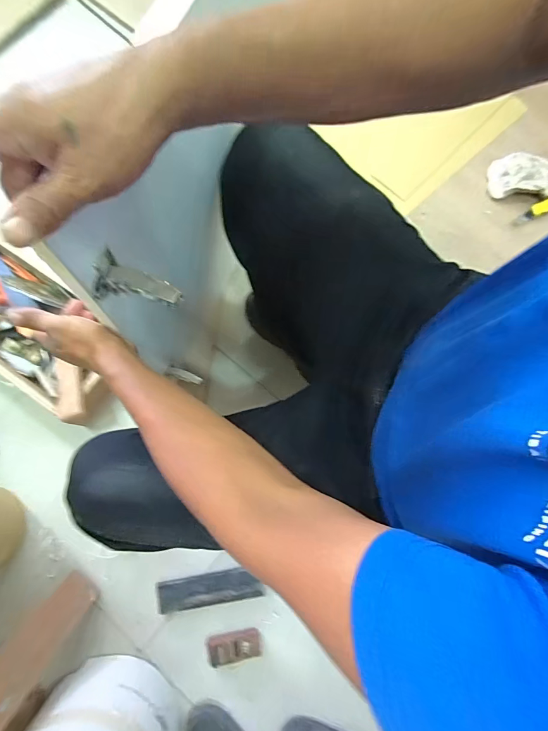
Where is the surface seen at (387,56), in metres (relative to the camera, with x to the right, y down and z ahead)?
(0.063, -0.181, 0.242)

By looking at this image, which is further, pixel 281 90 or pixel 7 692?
pixel 7 692

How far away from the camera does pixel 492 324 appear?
267 millimetres

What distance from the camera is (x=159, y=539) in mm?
356

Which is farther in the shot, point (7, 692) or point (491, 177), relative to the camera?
point (491, 177)

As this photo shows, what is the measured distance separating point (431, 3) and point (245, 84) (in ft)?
0.374

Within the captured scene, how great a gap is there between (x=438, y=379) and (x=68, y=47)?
1.400m

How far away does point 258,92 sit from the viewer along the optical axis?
22.9cm

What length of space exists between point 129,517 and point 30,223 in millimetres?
272

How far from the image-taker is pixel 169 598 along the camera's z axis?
661mm

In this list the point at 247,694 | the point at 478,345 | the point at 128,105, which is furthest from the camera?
the point at 247,694

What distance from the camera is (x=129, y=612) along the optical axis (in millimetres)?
673

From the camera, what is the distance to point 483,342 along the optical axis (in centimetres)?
26.7

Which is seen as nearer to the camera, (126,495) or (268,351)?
(126,495)

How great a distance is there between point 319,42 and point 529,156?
1.003 m

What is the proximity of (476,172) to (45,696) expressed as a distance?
1.488m

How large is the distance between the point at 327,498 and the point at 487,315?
17.5 cm

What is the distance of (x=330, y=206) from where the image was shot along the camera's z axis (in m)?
0.442

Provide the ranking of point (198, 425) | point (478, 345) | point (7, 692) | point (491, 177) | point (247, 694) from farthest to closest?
point (491, 177), point (247, 694), point (7, 692), point (198, 425), point (478, 345)

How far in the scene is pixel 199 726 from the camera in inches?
24.35

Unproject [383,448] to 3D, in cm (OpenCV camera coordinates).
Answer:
(10.2, 8.6, 36.0)

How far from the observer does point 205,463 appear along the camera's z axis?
281mm

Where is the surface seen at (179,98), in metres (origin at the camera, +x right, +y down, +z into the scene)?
(-0.056, -0.146, 0.209)
